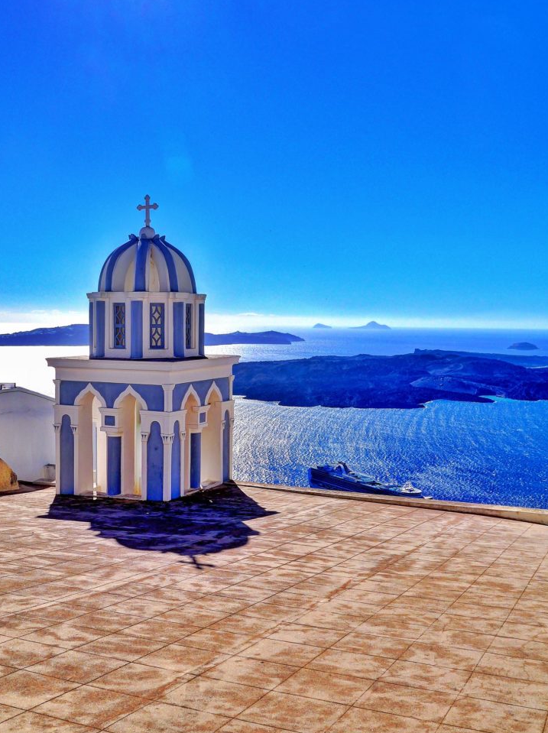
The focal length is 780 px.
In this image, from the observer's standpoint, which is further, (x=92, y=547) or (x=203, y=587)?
(x=92, y=547)

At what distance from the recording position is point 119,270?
14354mm

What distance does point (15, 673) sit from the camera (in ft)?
20.0

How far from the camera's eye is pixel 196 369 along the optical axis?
13957 millimetres

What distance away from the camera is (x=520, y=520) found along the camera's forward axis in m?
13.4

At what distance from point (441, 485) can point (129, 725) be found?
60.2 m

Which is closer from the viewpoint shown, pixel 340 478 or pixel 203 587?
pixel 203 587

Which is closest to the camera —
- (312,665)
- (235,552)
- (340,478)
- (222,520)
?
(312,665)

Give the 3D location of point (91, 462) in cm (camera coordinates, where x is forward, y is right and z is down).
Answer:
(1465, -343, 180)

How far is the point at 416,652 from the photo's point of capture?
6.75 m

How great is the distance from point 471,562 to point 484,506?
3.73 m

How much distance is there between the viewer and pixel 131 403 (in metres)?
14.3

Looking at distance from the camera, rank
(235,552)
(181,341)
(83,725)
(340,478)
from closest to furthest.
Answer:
(83,725) < (235,552) < (181,341) < (340,478)

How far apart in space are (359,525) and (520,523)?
9.79ft

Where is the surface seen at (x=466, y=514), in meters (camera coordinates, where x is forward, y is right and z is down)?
(13.78, 3.40, 2.60)

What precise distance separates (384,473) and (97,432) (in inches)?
2087

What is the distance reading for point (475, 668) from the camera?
642 cm

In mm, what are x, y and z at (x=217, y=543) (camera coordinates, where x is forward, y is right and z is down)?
(10699, -776, 2422)

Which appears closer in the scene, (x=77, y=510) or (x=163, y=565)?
(x=163, y=565)

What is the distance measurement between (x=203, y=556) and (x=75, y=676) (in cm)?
394

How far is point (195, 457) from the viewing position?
48.2 ft

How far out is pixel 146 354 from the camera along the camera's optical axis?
1406 cm

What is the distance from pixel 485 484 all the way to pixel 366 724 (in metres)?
60.6
